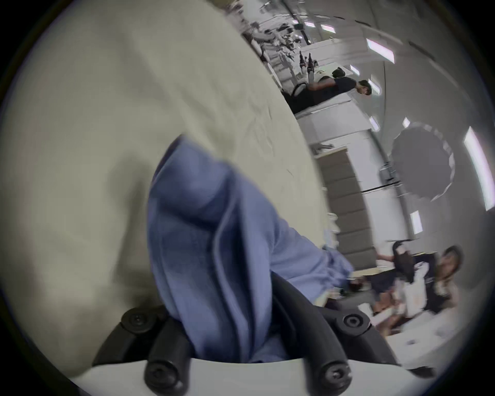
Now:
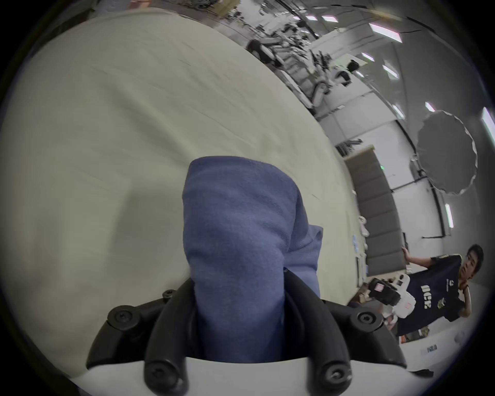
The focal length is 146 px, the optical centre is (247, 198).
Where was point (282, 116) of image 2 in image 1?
[261, 88]
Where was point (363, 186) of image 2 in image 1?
[333, 184]
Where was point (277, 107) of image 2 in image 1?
[256, 78]
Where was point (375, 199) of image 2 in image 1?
[345, 198]
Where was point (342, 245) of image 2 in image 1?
[316, 238]
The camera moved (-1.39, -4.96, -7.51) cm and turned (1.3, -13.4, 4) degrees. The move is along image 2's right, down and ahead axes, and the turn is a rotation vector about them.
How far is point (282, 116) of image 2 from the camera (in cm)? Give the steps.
Same point in image 1: (261, 88)
Lens distortion: too large to triangulate
Estimated depth ~ 39.6 cm
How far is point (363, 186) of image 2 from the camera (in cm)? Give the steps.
Same point in image 1: (333, 184)
Lens distortion: too large to triangulate
Estimated depth ~ 105.8 cm
